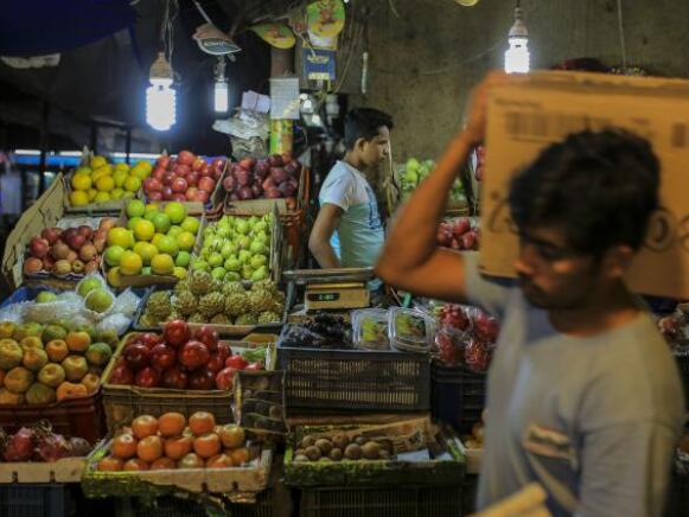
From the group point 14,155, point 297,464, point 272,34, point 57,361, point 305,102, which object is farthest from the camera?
point 14,155

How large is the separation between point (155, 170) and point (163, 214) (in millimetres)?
1030

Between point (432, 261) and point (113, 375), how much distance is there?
2.89 meters

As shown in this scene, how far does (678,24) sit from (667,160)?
7694 mm

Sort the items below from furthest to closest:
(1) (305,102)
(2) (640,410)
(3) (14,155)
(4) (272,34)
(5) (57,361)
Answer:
(3) (14,155) → (1) (305,102) → (4) (272,34) → (5) (57,361) → (2) (640,410)

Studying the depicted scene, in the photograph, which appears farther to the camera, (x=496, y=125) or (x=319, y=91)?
(x=319, y=91)

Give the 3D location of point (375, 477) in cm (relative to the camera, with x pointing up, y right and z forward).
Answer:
(-108, 15, 394)

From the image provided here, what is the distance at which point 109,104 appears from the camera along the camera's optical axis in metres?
11.5

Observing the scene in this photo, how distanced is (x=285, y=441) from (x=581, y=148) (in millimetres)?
3009

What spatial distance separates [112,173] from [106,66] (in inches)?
138

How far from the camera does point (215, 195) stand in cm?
754

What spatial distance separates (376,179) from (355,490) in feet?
16.6

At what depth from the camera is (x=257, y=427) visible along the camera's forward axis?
4.11 meters

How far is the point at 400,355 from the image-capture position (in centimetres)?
425

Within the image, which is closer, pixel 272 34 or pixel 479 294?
pixel 479 294

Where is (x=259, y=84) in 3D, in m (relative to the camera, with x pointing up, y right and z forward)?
(2.48, -1.22, 11.43)

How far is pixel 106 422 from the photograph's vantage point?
4498 millimetres

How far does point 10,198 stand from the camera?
17.2m

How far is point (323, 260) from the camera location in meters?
5.74

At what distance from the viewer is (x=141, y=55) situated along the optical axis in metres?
9.57

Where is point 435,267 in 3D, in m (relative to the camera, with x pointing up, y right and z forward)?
(-0.02, 0.24, 2.14)

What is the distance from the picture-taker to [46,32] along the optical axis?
6.71 m

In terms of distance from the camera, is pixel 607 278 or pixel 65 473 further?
pixel 65 473
